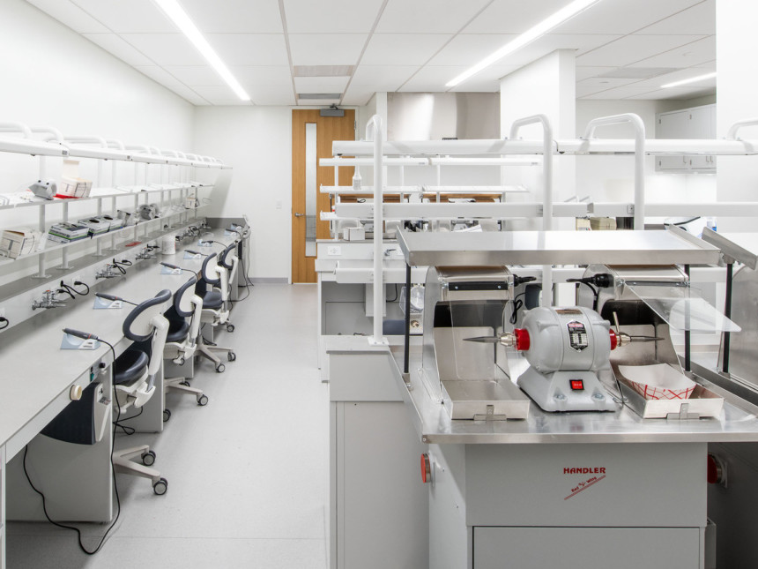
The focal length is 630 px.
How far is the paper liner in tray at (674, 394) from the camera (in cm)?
140.3
